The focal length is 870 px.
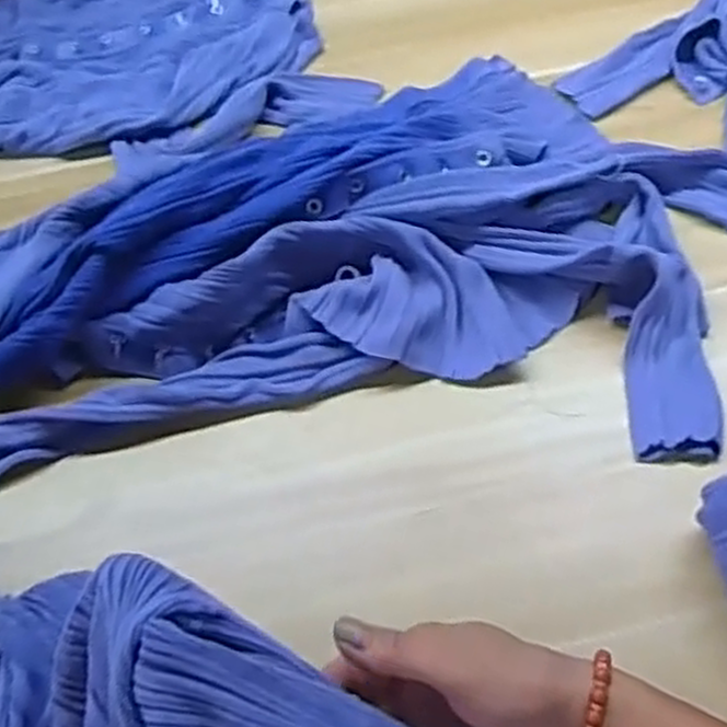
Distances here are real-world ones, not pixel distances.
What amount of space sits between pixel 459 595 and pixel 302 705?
18.0 cm

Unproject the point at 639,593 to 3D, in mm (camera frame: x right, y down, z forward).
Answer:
(163, 134, 522)

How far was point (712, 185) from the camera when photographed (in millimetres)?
666

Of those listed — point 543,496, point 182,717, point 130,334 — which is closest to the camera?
point 182,717

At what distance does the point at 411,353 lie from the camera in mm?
599

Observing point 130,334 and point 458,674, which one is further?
point 130,334

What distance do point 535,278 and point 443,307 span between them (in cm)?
7.3

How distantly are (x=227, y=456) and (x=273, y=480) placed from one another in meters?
0.037

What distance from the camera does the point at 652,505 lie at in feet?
1.794

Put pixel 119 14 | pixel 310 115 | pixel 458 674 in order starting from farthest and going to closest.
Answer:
pixel 119 14 → pixel 310 115 → pixel 458 674

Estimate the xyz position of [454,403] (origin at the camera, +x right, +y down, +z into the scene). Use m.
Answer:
(0.063, 0.027, 0.601)

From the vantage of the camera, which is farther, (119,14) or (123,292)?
(119,14)

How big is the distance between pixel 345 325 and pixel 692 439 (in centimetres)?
24.0

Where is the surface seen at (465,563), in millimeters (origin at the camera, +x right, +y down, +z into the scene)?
(64, 122, 551)

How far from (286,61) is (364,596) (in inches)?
19.94

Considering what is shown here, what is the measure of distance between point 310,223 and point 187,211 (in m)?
0.093

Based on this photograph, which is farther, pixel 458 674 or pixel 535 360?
pixel 535 360

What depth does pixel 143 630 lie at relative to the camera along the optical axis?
0.375 metres

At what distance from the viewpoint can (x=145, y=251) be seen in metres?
0.627

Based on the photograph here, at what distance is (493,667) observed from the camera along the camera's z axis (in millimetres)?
413

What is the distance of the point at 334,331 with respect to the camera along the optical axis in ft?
2.011

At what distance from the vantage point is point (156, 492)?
1.939 feet

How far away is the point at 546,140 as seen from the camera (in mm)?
701
